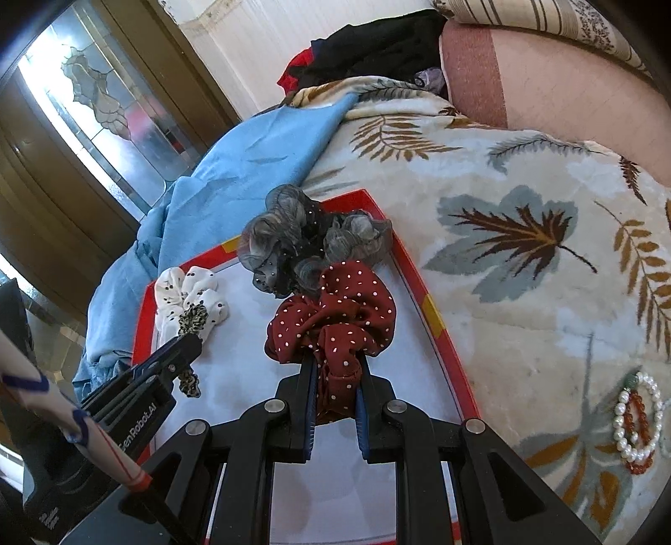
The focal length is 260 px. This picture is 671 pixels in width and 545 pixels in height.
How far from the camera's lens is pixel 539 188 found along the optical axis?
184 millimetres

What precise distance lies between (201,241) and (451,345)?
30.1 centimetres

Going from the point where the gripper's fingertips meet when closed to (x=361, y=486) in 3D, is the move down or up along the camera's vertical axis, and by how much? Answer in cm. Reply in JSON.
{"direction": "down", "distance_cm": 8.0}

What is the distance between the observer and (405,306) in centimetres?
17.5

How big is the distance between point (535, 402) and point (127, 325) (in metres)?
0.38

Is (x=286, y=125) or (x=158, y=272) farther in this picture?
(x=286, y=125)

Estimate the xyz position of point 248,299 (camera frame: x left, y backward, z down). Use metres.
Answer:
(0.072, -0.219, 0.009)

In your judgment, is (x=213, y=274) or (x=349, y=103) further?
(x=349, y=103)

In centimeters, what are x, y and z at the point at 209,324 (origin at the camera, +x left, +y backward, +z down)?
(10.2, -19.8, 2.9)

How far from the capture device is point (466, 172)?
0.755ft

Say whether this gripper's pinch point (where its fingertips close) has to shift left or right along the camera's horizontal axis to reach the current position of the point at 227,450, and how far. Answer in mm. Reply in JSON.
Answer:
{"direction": "left", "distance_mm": 31}

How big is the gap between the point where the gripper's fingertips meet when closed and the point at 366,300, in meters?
0.04

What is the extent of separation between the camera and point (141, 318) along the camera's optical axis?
222 millimetres

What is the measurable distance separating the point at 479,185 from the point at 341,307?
0.691ft

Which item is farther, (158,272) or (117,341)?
(158,272)

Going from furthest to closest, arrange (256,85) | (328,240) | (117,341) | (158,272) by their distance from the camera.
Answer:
(256,85)
(158,272)
(117,341)
(328,240)

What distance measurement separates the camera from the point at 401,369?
0.15m

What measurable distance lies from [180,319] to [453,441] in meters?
0.21

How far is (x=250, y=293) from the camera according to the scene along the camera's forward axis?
0.727 feet

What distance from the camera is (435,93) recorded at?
1.132 feet

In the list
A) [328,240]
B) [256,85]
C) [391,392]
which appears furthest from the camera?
[256,85]

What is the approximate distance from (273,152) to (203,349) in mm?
338

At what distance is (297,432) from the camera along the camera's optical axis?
6.8cm

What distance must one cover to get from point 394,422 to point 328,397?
0.104ft

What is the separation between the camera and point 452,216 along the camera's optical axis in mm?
206

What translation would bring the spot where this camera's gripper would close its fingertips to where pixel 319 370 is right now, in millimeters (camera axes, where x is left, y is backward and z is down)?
(6, 29, -4)

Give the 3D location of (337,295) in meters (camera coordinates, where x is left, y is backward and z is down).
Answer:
(-0.003, -0.120, 0.003)
